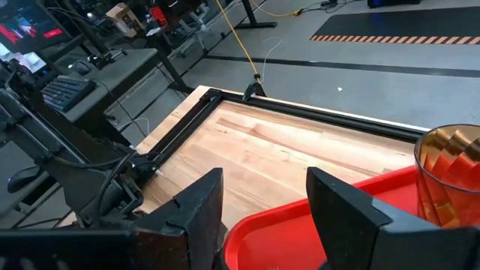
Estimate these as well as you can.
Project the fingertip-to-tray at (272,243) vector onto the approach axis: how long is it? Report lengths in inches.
Approximately 9.5 inches
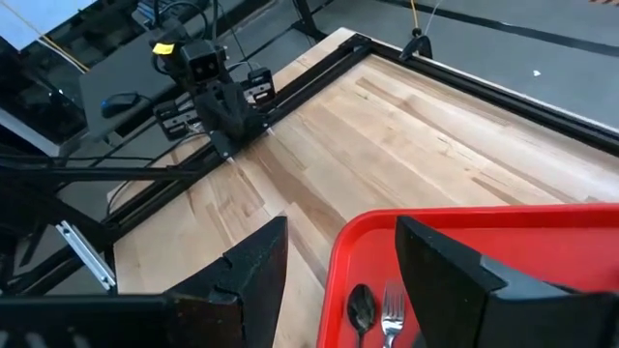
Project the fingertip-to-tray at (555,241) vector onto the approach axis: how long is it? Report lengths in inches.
Approximately 8.9 inches
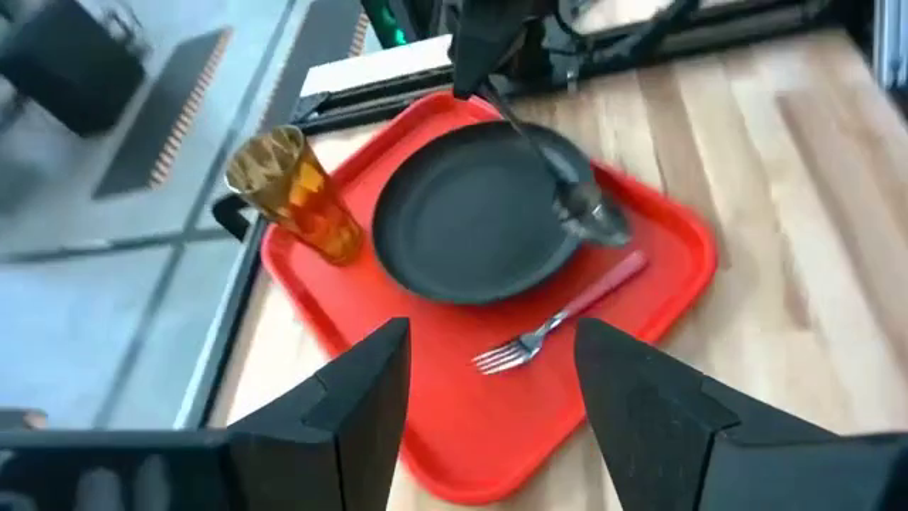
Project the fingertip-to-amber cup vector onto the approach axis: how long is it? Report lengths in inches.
Approximately 13.5 inches
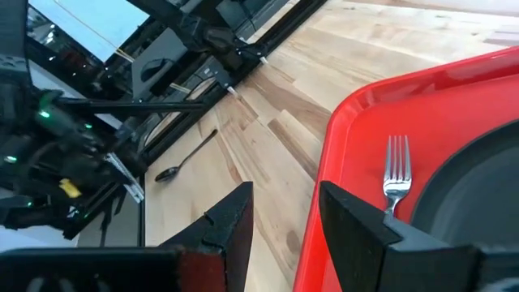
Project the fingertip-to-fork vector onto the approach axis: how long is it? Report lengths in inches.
Approximately 6.3 inches
